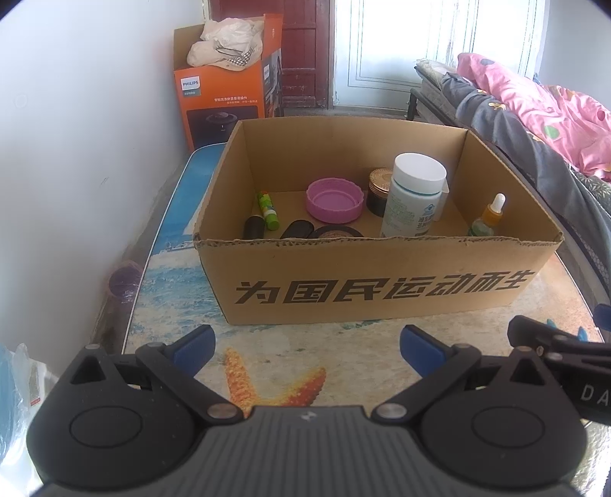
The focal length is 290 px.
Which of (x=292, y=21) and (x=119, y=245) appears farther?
(x=292, y=21)

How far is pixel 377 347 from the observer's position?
24.2 centimetres

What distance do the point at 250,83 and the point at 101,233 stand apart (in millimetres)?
860

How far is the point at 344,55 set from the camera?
164.5 centimetres

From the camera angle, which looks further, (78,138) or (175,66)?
(175,66)

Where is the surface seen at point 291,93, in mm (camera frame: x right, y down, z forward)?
(-100, -1128, 1875)

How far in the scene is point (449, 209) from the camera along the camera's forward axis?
0.384m

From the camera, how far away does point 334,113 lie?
1856mm

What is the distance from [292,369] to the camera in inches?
9.05

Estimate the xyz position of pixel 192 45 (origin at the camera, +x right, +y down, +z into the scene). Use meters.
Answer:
(-0.540, -0.979, 1.040)

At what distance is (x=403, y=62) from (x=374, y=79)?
0.826ft

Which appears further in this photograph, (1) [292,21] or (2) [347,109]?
(2) [347,109]

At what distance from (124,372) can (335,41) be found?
2108mm

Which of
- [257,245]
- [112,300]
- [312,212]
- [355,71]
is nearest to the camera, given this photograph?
[257,245]

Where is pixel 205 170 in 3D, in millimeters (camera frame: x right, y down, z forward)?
(-172, -135, 462)

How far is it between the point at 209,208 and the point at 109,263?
36.59 inches

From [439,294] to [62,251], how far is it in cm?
93.2

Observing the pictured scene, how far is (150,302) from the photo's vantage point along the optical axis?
27.7 cm

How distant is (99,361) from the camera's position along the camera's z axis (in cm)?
7.0

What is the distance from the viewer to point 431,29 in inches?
55.72

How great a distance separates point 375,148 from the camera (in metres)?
0.361

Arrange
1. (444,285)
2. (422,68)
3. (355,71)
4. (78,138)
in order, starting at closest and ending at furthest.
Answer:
(444,285) → (78,138) → (422,68) → (355,71)

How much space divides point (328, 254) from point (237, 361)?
13.1 centimetres
